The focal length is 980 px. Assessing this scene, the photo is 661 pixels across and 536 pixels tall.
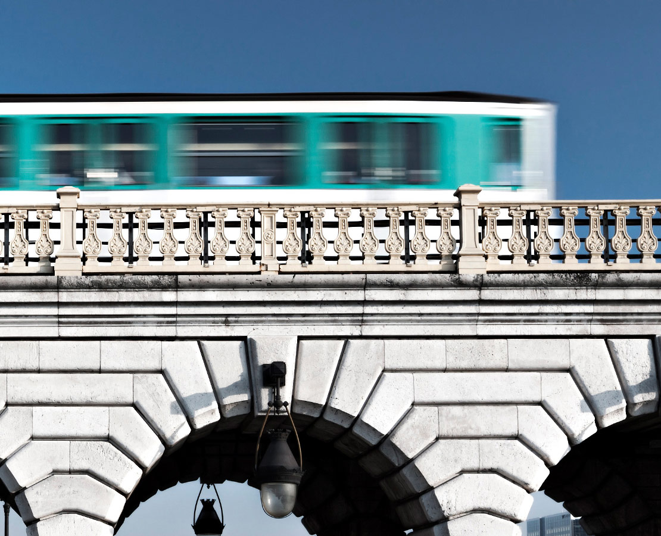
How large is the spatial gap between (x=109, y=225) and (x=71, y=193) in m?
0.57

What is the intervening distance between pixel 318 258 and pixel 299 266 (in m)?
0.24

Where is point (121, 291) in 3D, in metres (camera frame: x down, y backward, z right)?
(0.26, -11.01, -2.34)

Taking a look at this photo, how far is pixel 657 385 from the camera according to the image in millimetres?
11203

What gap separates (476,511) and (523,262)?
9.46 ft

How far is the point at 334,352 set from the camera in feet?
36.6

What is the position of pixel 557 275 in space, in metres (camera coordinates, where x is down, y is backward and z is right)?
(0.08, -11.19, 2.58)

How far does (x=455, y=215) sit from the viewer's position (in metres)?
12.9

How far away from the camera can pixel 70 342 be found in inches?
436

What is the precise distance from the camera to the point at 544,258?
37.5 feet

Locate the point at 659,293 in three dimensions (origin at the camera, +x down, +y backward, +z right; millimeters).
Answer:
(296, -11234, 3761)

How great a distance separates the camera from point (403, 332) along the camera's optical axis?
36.8 feet

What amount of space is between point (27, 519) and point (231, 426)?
2566mm

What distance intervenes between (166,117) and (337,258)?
469cm

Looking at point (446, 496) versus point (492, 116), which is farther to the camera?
point (492, 116)

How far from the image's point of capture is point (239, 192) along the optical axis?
15.3 metres

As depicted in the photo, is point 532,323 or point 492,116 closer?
point 532,323

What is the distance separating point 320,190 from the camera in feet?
50.0

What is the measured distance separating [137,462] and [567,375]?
495 centimetres

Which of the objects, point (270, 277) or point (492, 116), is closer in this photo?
point (270, 277)

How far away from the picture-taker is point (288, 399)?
11.0 meters
